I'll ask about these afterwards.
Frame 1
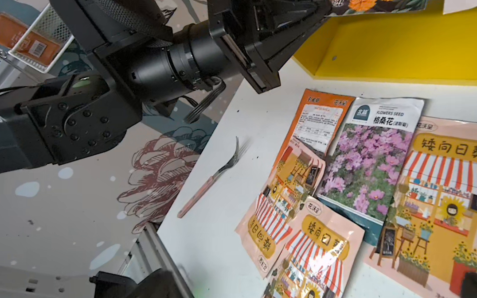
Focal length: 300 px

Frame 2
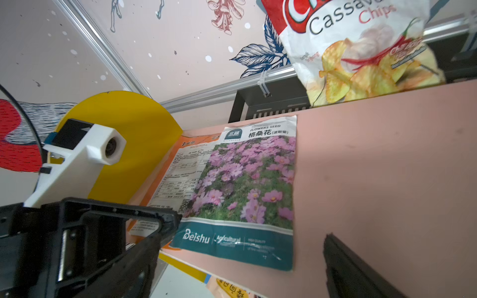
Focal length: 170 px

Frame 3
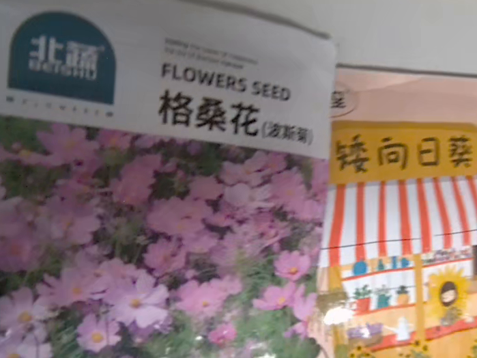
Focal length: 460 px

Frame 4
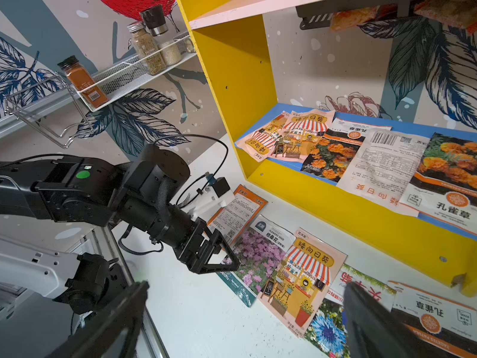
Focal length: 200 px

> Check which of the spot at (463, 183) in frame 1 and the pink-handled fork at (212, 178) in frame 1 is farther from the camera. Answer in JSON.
{"value": "pink-handled fork at (212, 178) in frame 1"}
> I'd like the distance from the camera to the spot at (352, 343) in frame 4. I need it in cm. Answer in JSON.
{"value_cm": 8.2}
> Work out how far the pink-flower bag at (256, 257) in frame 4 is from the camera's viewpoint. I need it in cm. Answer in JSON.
{"value_cm": 45.9}
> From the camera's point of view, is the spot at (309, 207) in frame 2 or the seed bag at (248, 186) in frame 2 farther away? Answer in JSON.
{"value": "seed bag at (248, 186) in frame 2"}
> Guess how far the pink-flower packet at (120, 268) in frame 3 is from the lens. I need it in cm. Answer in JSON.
{"value_cm": 15.9}
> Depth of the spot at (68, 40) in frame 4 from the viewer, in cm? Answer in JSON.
{"value_cm": 52.2}
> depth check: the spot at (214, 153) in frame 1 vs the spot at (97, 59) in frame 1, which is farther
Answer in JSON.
{"value": "spot at (214, 153) in frame 1"}
